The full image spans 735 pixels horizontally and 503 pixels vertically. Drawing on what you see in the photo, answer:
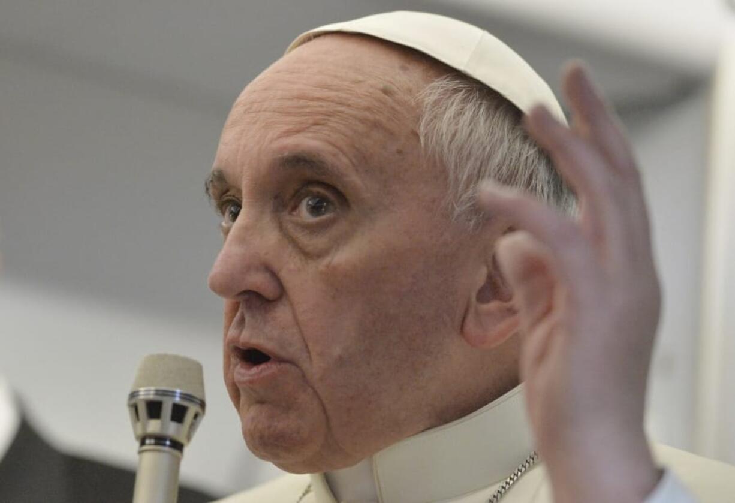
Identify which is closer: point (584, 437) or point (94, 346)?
point (584, 437)

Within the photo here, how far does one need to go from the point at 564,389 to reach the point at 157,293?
6.27 metres

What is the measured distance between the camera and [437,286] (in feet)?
14.8

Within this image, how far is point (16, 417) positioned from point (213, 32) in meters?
1.48

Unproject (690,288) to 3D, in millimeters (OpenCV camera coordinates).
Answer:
(1031, 118, 8578)

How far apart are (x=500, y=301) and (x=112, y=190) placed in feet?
15.4

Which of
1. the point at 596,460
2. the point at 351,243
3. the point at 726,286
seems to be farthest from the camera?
the point at 726,286

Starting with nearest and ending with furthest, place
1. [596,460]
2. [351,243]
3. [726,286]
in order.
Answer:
[596,460] < [351,243] < [726,286]

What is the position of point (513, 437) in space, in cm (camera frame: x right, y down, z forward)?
(26, 33, 475)

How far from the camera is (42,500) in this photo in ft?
25.2

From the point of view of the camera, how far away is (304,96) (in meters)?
4.73

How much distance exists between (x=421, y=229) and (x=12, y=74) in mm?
4732

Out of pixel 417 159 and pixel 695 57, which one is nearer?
pixel 417 159

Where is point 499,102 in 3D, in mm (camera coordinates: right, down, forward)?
(238, -267, 4840)

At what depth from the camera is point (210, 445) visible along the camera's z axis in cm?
883

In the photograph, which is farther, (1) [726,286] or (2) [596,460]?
(1) [726,286]

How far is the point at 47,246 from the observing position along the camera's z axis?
353 inches

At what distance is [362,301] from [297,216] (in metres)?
0.22

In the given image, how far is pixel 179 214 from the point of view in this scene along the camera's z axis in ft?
30.0

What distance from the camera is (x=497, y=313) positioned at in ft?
15.0

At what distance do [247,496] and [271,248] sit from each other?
1436mm

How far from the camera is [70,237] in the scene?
353 inches

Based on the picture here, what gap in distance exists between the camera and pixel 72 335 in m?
8.93
